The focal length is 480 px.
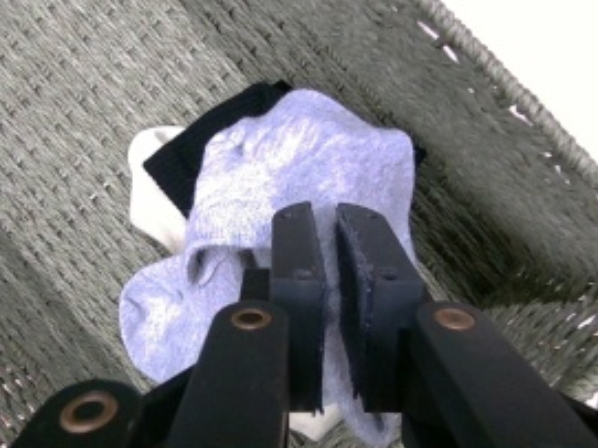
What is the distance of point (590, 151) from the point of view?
26.4 cm

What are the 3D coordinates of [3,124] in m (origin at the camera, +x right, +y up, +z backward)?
(-0.175, 0.059, -0.274)

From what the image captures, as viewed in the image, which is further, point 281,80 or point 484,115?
point 281,80

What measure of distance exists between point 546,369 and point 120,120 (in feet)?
0.789

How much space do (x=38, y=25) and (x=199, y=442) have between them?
0.298 m

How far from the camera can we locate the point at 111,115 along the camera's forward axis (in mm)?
271

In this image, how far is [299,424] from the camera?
0.795ft

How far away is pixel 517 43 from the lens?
26.4cm

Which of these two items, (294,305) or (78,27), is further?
(78,27)

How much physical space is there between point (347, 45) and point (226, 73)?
2.88 inches

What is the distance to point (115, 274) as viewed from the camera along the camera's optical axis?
0.273 metres

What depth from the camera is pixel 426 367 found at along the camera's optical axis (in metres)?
0.068

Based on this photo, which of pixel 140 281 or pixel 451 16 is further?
pixel 140 281

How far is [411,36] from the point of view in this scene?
0.174 metres

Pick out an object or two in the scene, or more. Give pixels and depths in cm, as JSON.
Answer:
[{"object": "grey sock", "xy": [290, 186], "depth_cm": 14.6}]

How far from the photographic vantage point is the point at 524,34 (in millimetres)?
264

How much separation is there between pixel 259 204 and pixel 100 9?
0.201 m

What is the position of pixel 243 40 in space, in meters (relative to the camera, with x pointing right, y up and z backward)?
(-0.031, 0.103, -0.267)
